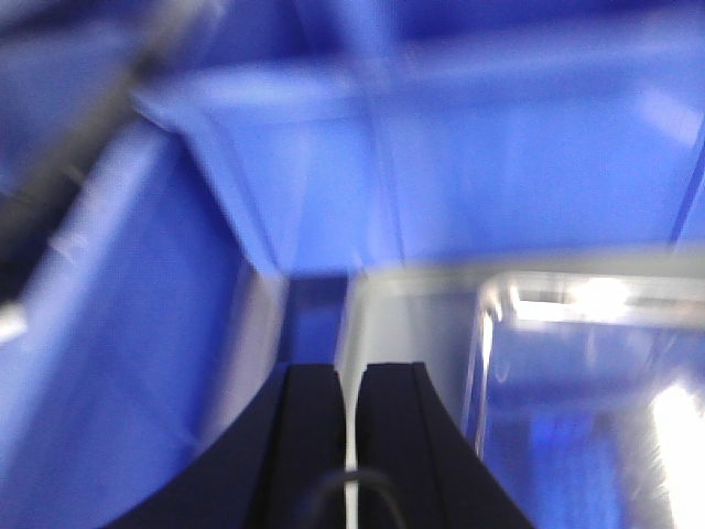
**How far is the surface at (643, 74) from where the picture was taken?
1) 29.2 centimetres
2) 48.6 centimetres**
1

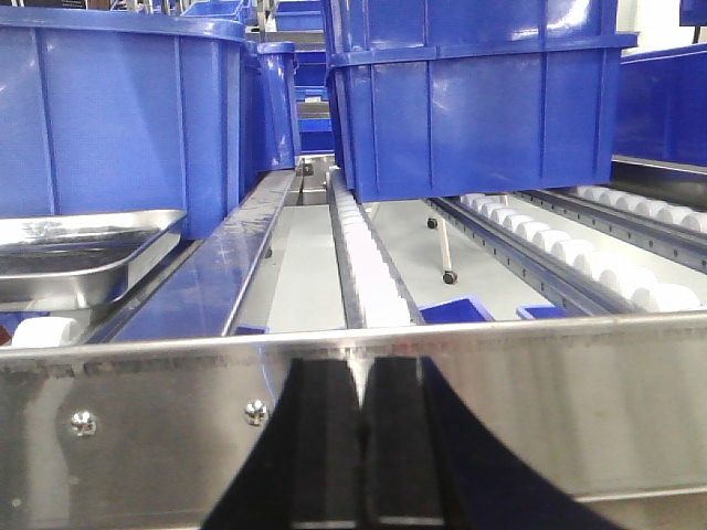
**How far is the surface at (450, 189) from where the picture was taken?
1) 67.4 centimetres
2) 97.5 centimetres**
1

